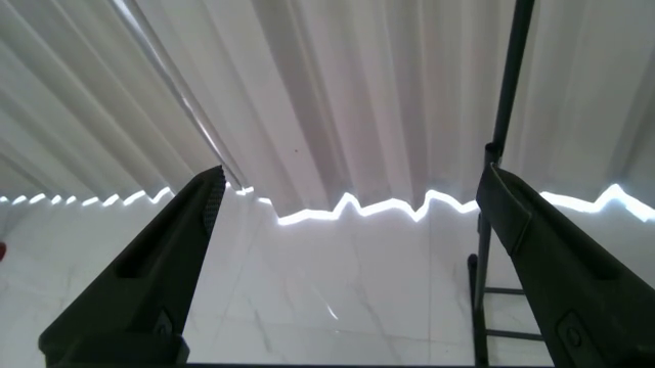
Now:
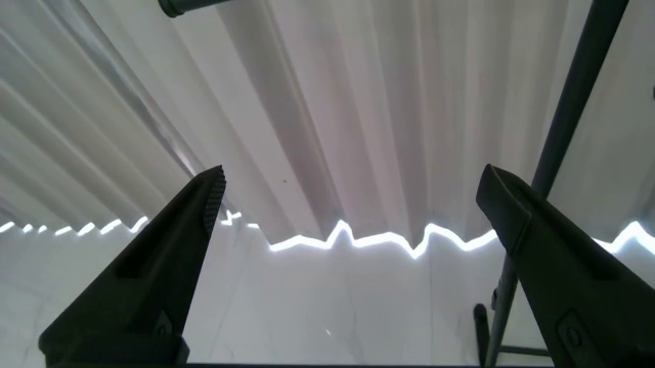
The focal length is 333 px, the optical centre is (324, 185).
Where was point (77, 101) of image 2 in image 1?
[114, 73]
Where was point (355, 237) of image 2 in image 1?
[362, 206]
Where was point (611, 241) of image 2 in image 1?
[593, 201]
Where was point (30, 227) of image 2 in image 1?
[59, 198]
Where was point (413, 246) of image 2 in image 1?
[415, 210]
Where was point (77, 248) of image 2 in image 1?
[101, 220]
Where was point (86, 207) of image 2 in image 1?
[113, 178]
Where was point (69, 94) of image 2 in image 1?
[107, 66]
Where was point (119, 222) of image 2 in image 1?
[142, 193]
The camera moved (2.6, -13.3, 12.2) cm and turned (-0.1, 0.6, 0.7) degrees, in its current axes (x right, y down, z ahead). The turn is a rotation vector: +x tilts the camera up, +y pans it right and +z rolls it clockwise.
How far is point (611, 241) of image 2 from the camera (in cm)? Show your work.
Same point in image 1: (593, 201)
Lens distortion: small
With the camera's turn undone = (593, 201) rotated by (0.1, -0.6, -0.7) degrees = (587, 197)
Disparity in y = 197 − 241 = -44 px
Pixels from centre = 197 − 185 = 12 px
Depth = (focal length × move down − pixels from centre × move ahead) ÷ disparity = (333 × (-13.3) − 12 × 12.2) ÷ (-44) = (-4428.9 − 146.4) ÷ (-44) = -4575.3 ÷ (-44) = 104.0 cm
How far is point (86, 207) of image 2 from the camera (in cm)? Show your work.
Same point in image 1: (113, 178)
Lens distortion: small
With the camera's turn undone = (113, 178) rotated by (0.1, -0.6, -0.7) degrees = (108, 180)
Disparity in y = 180 − 207 = -27 px
Pixels from centre = 180 − 185 = -5 px
Depth = (focal length × move down − pixels from centre × move ahead) ÷ disparity = (333 × (-13.3) − (-5) × 12.2) ÷ (-27) = (-4428.9 − (-61)) ÷ (-27) = -4367.9 ÷ (-27) = 161.8 cm
